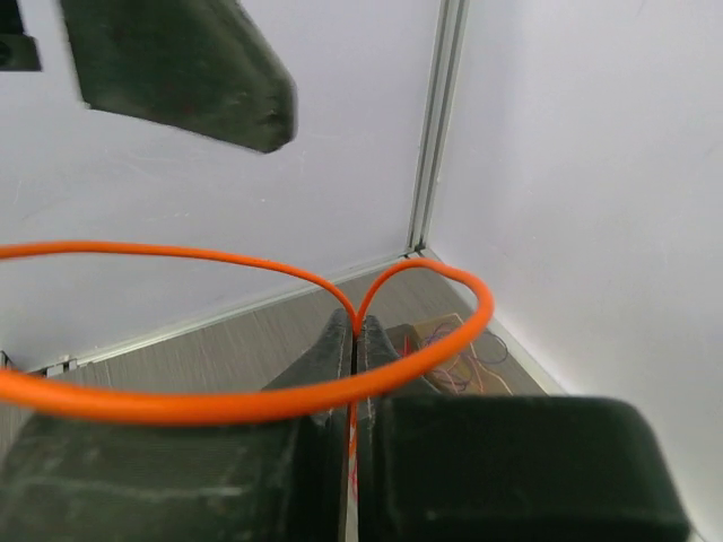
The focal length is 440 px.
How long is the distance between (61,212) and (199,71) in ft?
1.975

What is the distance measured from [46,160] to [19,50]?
1.649 feet

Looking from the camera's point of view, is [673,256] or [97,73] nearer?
[97,73]

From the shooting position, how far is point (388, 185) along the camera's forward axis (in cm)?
79.6

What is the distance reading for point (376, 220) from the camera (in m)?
0.841

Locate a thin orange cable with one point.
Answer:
(227, 403)

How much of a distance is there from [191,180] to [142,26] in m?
0.571

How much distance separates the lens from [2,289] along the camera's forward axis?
600 mm

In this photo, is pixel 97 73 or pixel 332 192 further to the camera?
pixel 332 192

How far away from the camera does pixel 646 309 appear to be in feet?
1.668

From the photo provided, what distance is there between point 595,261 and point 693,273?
11.4 centimetres

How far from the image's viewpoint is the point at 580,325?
0.606 m

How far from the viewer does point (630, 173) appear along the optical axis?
47.8 centimetres

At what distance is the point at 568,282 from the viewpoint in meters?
0.603

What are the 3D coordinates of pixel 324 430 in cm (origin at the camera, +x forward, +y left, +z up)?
(4.4, 0.4, -1.6)

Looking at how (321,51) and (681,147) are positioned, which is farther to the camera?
(321,51)

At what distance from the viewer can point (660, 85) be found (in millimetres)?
426

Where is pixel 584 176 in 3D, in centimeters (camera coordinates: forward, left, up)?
(53.1, -26.7, 11.3)
